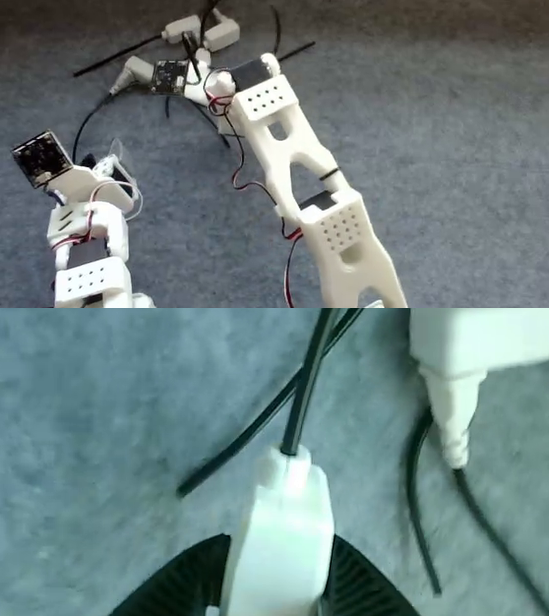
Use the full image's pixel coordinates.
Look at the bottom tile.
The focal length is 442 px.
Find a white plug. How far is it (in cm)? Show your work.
Location: (280, 576)
Opposite edges: (226, 563), (329, 570)
Span in the image = √((329 - 226)² + (570 - 563)²) = 103 px
Actual span ≈ 2.5 cm
Distance from the camera = focal length × actual span / span in the image = 442 × 2.5 / 103 = 10.7 cm
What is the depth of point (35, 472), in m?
0.145
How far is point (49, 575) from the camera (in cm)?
15.4
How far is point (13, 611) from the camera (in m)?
0.154
